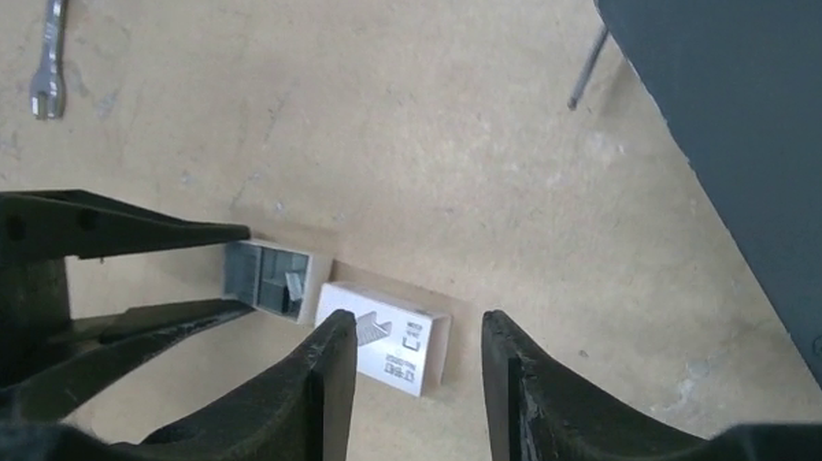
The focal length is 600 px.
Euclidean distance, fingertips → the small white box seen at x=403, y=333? About 2.9 inches straight-line.
